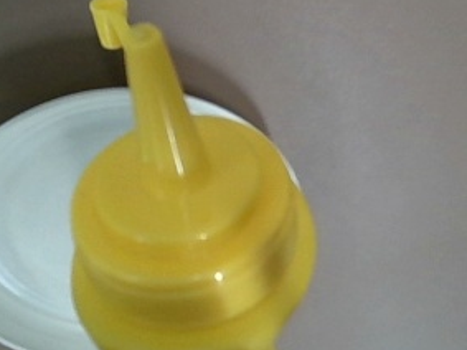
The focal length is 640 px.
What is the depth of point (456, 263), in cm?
45.0
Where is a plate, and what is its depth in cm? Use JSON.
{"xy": [0, 231], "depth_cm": 34.8}
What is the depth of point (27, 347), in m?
0.374
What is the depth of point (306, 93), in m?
0.351
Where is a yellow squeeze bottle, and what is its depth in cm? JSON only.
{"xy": [192, 215], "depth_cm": 10.7}
